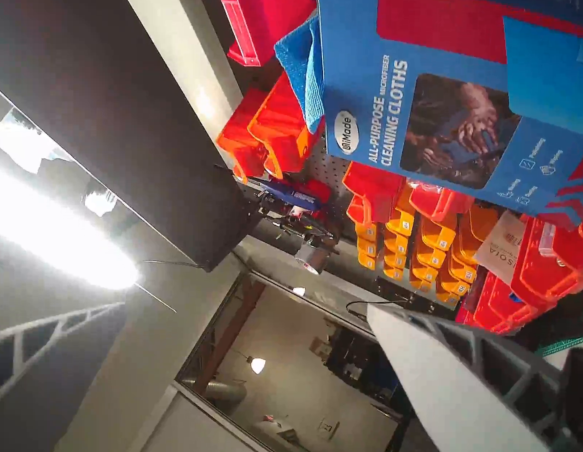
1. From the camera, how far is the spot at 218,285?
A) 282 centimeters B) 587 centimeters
A
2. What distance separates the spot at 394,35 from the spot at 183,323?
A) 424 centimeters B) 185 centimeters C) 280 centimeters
C
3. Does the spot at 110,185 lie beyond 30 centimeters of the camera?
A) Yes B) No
A
